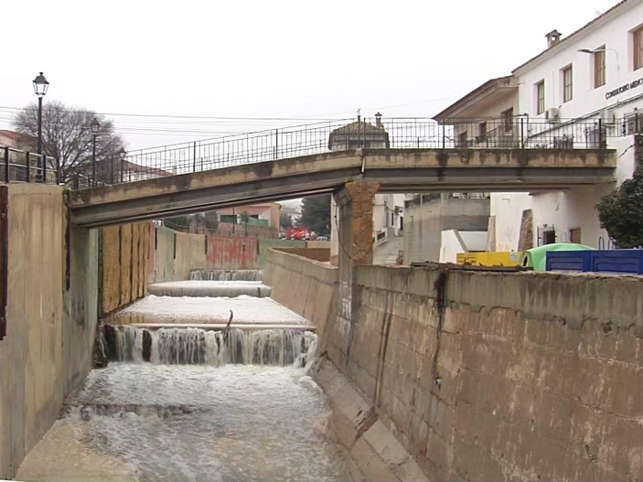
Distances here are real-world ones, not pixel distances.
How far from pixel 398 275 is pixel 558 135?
48.6 feet

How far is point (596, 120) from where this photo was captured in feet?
85.2

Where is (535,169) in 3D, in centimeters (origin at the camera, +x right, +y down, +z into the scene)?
(603, -201, 2203)

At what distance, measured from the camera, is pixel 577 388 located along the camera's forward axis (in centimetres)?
794

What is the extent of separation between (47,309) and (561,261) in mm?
10323

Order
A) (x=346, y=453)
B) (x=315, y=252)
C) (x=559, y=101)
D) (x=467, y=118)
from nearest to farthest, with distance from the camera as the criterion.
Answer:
1. (x=346, y=453)
2. (x=559, y=101)
3. (x=467, y=118)
4. (x=315, y=252)

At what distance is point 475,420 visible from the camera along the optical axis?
33.8 feet

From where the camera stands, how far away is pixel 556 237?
90.3ft

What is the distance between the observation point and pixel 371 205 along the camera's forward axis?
20.5 meters

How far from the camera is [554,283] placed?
28.9 ft

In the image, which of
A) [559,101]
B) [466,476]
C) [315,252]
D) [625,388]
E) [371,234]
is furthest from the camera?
[315,252]

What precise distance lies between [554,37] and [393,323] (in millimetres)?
24698

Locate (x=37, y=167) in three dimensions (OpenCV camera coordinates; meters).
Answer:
(-6.81, -1.75, 18.14)

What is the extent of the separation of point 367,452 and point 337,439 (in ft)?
6.15

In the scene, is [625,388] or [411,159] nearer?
[625,388]

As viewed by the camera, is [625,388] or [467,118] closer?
[625,388]

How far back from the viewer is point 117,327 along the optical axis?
78.6ft

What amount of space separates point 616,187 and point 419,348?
11.9m

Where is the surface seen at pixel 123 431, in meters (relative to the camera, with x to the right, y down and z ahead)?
(-4.34, 4.16, 16.65)

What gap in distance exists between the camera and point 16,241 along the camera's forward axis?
13322 mm

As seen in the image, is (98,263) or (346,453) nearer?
(346,453)

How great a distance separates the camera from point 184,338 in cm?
2375

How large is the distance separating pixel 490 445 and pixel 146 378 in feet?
45.8
